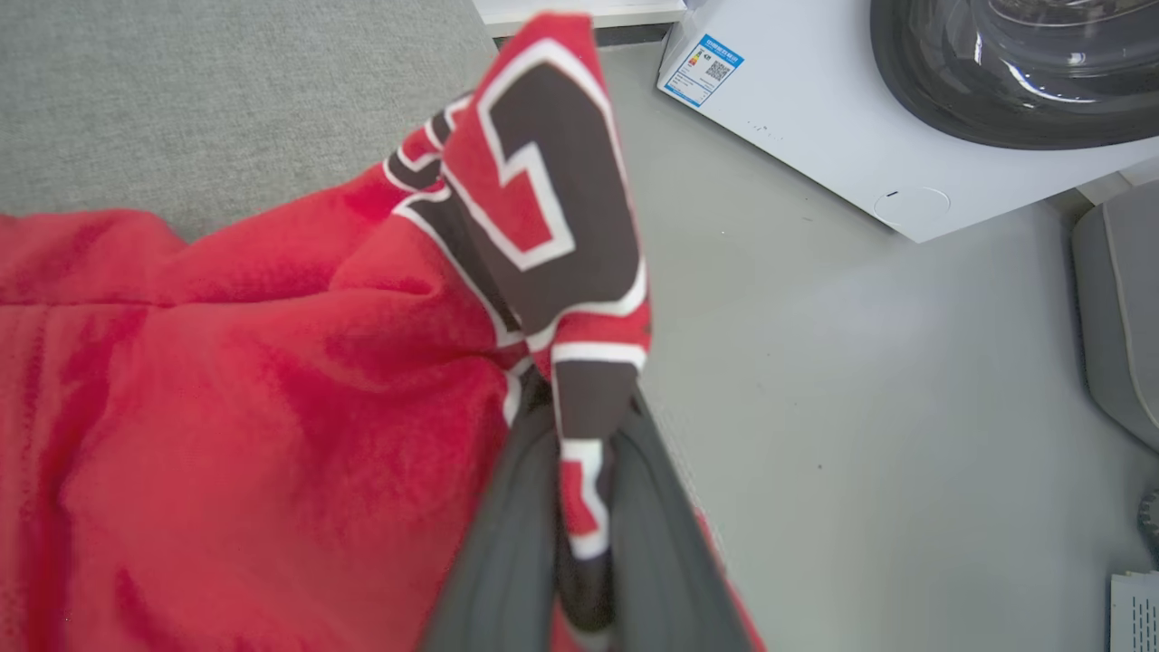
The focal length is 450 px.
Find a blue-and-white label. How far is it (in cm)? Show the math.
Location: (710, 64)
Endpoints: (684, 99), (725, 46)
Span in the image = sqrt((725 - 684)^2 + (99 - 46)^2) = 67 px
Real span ≈ 9.5 cm
Depth = focal length * real span / span in the image = 450 * 9.5 / 67 = 63.8 cm
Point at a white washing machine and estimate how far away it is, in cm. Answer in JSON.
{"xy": [952, 107], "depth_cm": 53.1}
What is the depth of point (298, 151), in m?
0.161
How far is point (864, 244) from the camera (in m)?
0.834
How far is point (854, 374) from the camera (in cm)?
71.4
